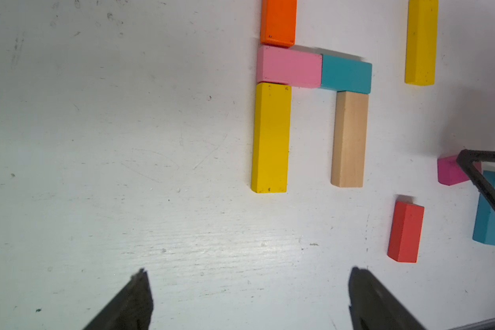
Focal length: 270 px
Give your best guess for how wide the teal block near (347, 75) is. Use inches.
Close to 1.1 inches.
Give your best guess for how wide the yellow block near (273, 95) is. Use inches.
Close to 1.2 inches.
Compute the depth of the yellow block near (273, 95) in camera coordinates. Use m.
The camera is 0.229 meters from the yellow block near (273, 95).
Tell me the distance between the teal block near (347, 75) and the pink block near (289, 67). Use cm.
That's roughly 6.3 centimeters.
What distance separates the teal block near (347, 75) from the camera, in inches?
Depth: 10.1 inches.
